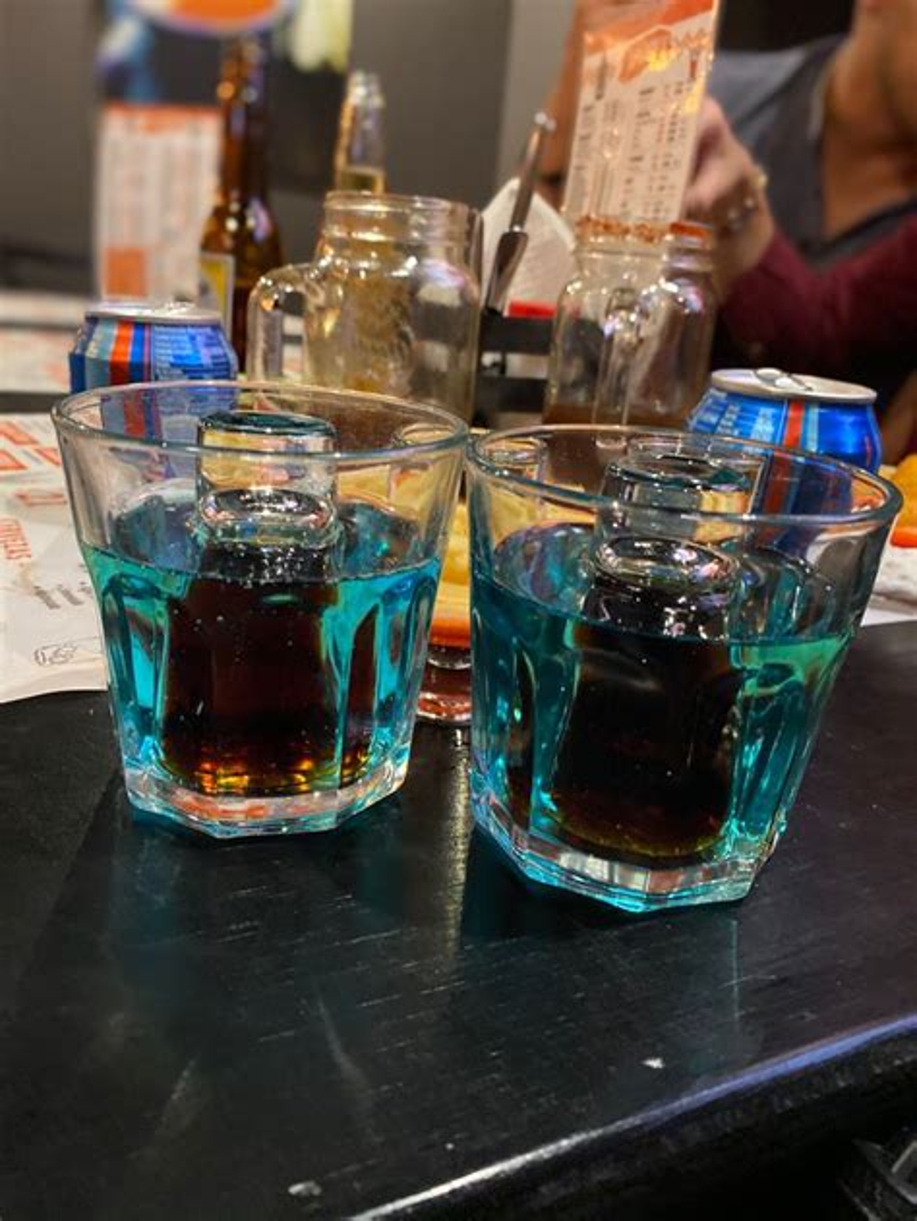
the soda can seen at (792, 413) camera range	55.1 centimeters
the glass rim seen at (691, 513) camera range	38.2 centimeters
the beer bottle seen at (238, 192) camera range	90.5 centimeters
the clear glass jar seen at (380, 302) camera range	64.7 centimeters
